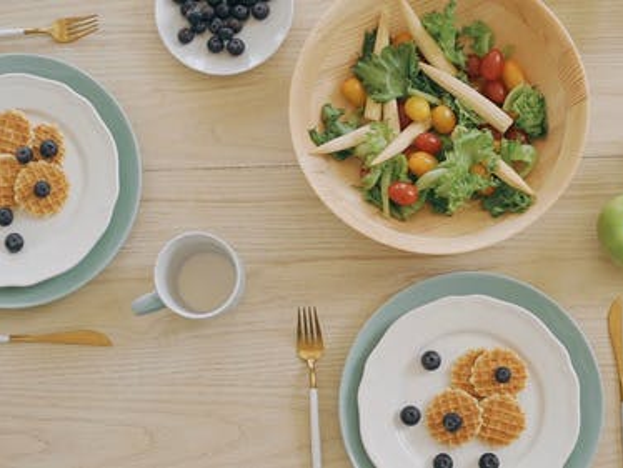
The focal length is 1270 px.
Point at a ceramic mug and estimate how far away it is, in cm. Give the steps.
Pixel: (175, 268)
Endpoints: (132, 307), (237, 253)
Size in the image = √((237 − 132)² + (307 − 253)²) = 118 px
Actual size ≈ 11.1 cm
Depth = focal length × actual size ÷ size in the image = 1270 × 11.1 ÷ 118 = 119.5 cm
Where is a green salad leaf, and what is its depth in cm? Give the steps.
Pixel: (460, 172)
Endpoints: (437, 210), (485, 130)
Size in the image = √((485 − 437)² + (210 − 130)²) = 93 px
Actual size ≈ 8.8 cm
Depth = focal length × actual size ÷ size in the image = 1270 × 8.8 ÷ 93 = 120.2 cm
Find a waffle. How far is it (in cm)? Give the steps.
Pixel: (492, 367)
Endpoints: (470, 377), (525, 368)
Size in the image = √((525 − 470)² + (377 − 368)²) = 56 px
Actual size ≈ 5.3 cm
Depth = focal length × actual size ÷ size in the image = 1270 × 5.3 ÷ 56 = 120.2 cm
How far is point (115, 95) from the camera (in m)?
1.281
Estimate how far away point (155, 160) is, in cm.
127.2
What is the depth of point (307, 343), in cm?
123.9
